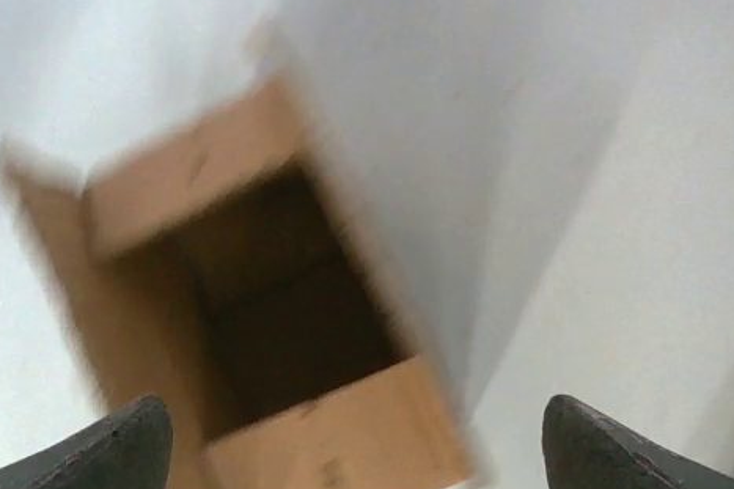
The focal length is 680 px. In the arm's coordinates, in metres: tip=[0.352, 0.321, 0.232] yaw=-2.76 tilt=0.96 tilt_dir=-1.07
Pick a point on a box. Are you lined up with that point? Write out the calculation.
Box: pixel (233, 307)
Going straight down, the gripper lands at: (405, 393)
Offset right in the picture: about -0.111 m
Offset up in the picture: about 0.046 m
Picture right, in the arm's axes = (cos(yaw), sin(yaw)) = (cos(-2.76), sin(-2.76)) = (-0.928, -0.372)
Picture up, in the arm's axes = (-sin(yaw), cos(yaw)) = (0.372, -0.928)
Move = offset right * picture right + offset up * picture up = -0.111 * (-0.928, -0.372) + 0.046 * (0.372, -0.928) = (0.120, -0.001) m
Goal = tip + move = (0.352, 0.321) + (0.120, -0.001) = (0.472, 0.320) m
Distance to move = sqrt(0.120^2 + (-0.001)^2) = 0.120 m
Lined up (within 0.02 m)? 0.120 >= 0.02, so no
